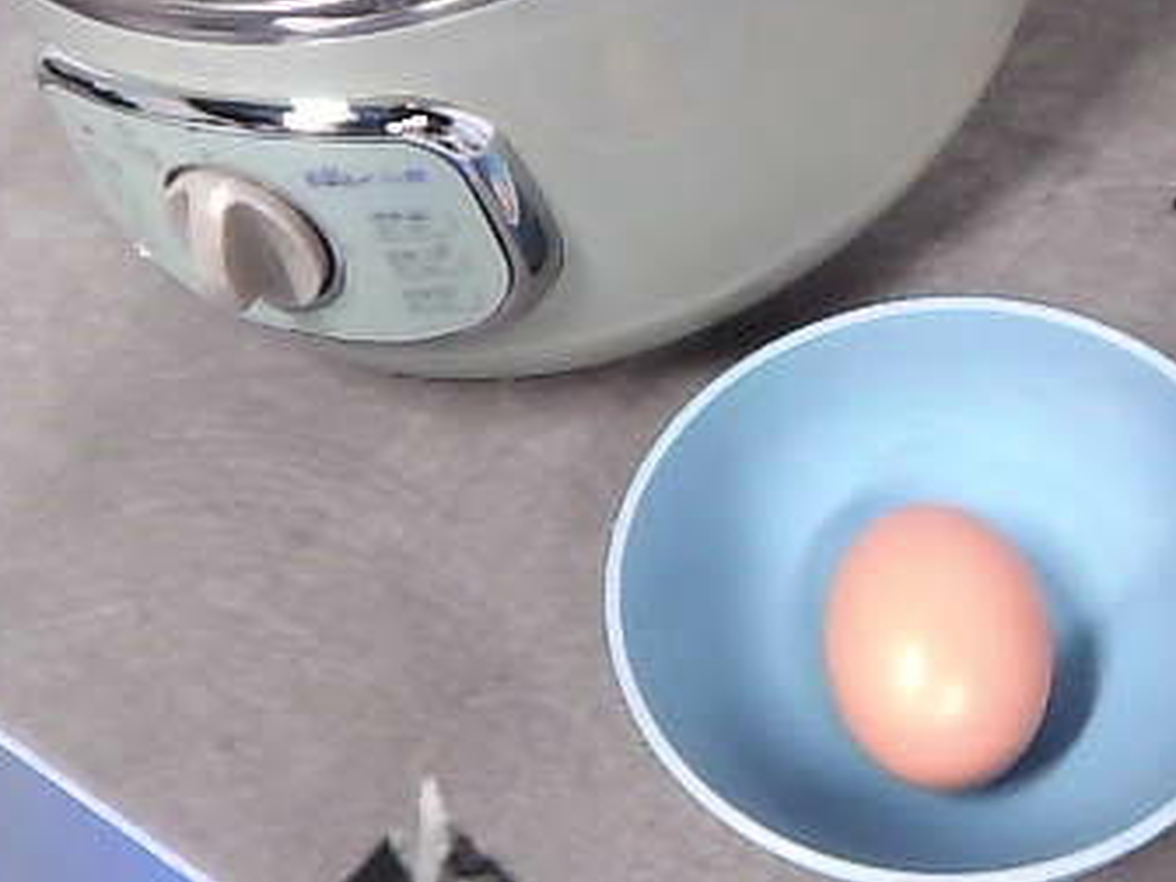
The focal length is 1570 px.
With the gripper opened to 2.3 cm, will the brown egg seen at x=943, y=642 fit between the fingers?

No.

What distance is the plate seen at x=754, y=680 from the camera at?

33.4 cm.

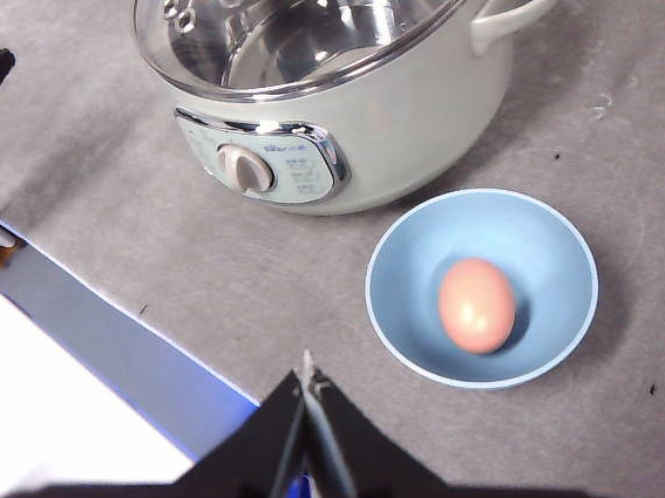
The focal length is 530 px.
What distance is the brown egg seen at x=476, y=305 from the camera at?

30.2 cm.

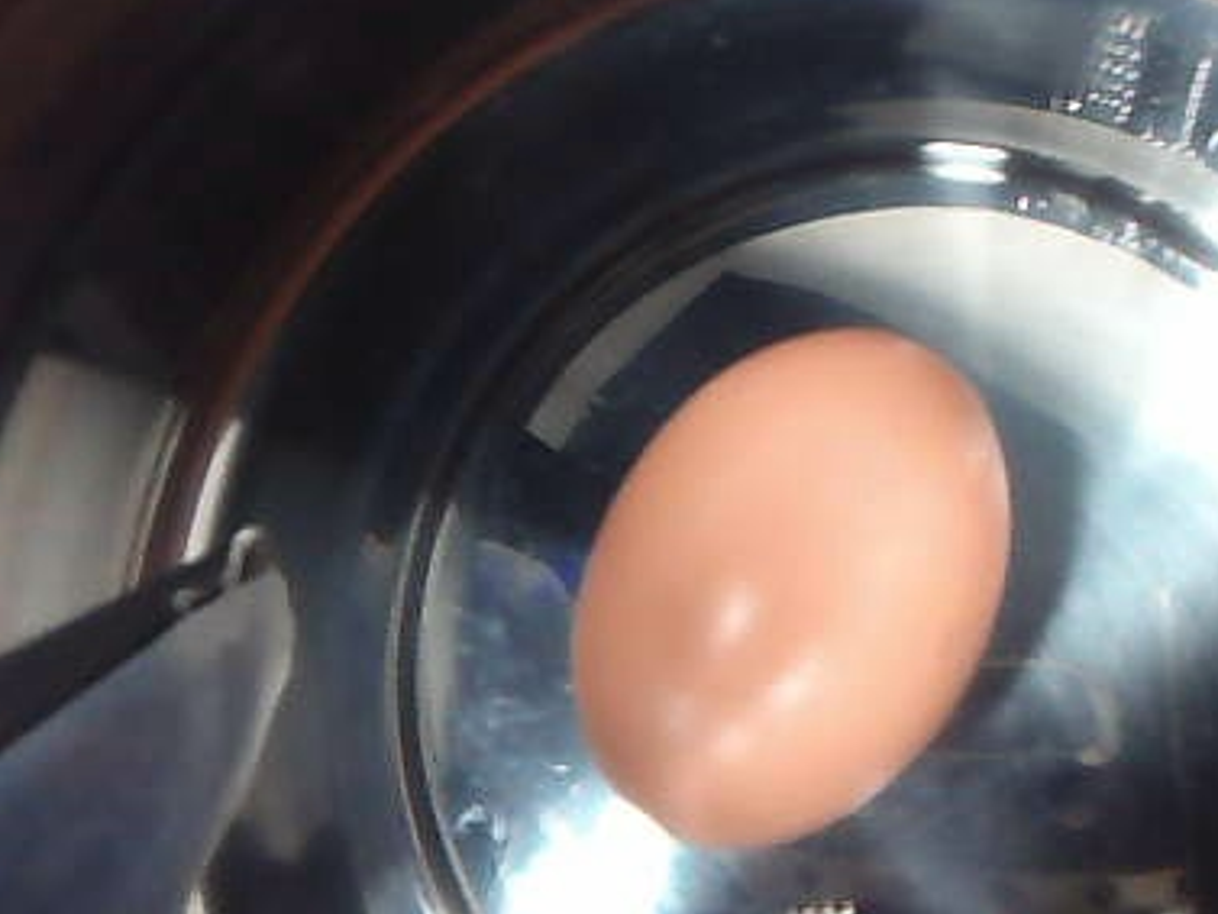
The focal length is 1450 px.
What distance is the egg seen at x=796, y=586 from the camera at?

14.1 cm.

